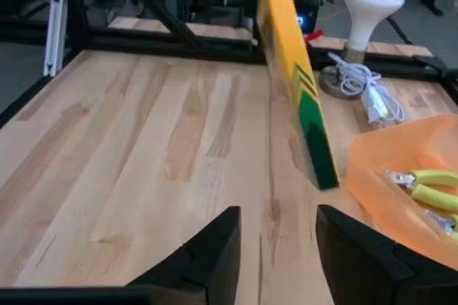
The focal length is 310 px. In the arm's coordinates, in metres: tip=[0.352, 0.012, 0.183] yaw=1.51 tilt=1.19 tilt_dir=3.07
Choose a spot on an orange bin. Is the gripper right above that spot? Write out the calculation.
Orange bin: pixel (440, 142)
Spot straight below the gripper: below the image
Offset right in the image: about 0.257 m
Offset up in the image: about 0.280 m
Image right, in the arm's axes = (cos(yaw), sin(yaw)) = (cos(1.51), sin(1.51)) = (0.061, 0.998)
Image up, in the arm's axes = (-sin(yaw), cos(yaw)) = (-0.998, 0.061)
Move = offset right * image right + offset up * image up = 0.257 * (0.061, 0.998) + 0.280 * (-0.998, 0.061) = (-0.264, 0.274) m
Goal = tip + move = (0.352, 0.012) + (-0.264, 0.274) = (0.088, 0.286) m
Length of the move = sqrt((-0.264)^2 + 0.274^2) = 0.380 m
Lined up (within 0.02 m)? 0.380 >= 0.02, so no
